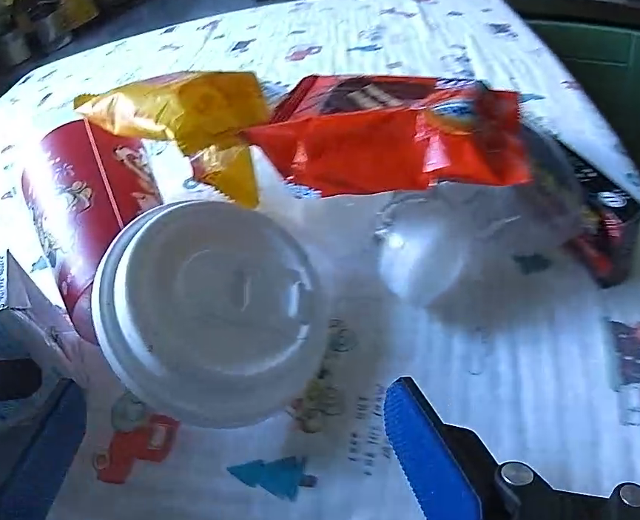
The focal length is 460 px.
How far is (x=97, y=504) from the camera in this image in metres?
0.146

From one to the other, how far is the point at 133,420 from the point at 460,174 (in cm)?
16.0

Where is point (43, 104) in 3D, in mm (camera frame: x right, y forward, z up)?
(-355, 494, 210)

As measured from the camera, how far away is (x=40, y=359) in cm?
16.0

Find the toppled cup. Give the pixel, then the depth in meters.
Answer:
[158,279], 0.150 meters

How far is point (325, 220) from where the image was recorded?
0.796 ft

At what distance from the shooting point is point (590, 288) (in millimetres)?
186

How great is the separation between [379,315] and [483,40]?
0.337 metres

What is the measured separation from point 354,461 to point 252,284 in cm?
7.5

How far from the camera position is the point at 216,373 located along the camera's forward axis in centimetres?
14.5

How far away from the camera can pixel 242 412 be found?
14.8 centimetres

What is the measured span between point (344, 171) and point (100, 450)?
149mm

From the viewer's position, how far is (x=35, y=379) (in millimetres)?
154

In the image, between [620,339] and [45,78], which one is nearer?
[620,339]

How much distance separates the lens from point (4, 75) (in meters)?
0.750

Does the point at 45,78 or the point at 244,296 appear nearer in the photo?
the point at 244,296

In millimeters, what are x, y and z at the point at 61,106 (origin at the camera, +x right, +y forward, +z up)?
(-306, 467, 191)

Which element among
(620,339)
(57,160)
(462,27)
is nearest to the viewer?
(620,339)
